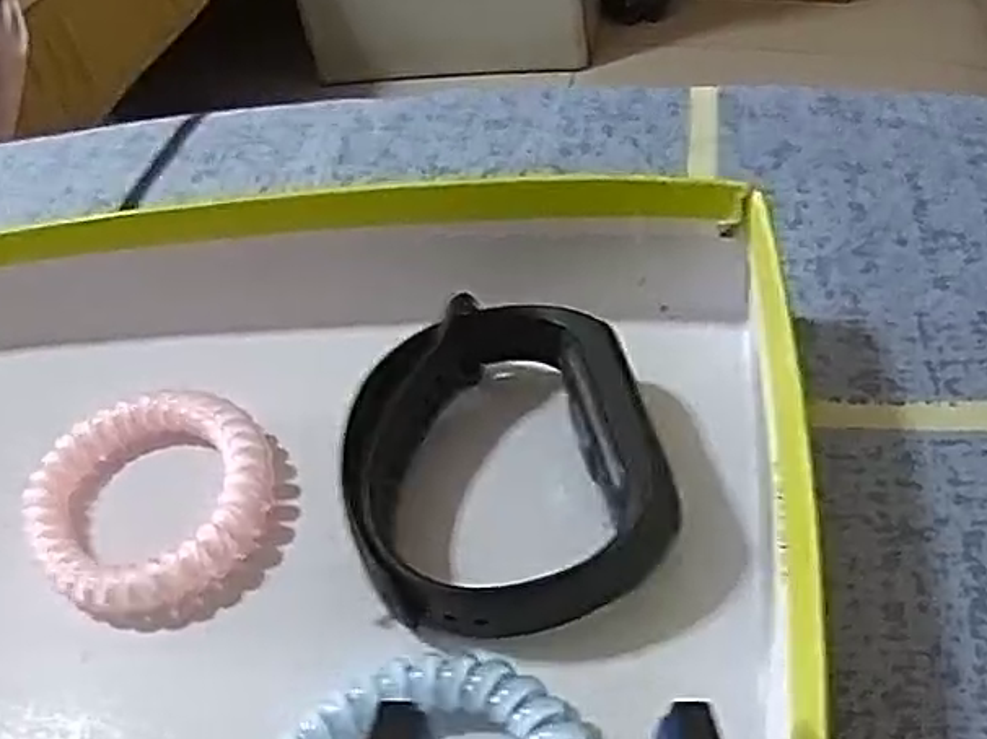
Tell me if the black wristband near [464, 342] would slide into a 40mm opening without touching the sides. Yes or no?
no

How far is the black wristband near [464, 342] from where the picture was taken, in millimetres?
Looks like 182mm.

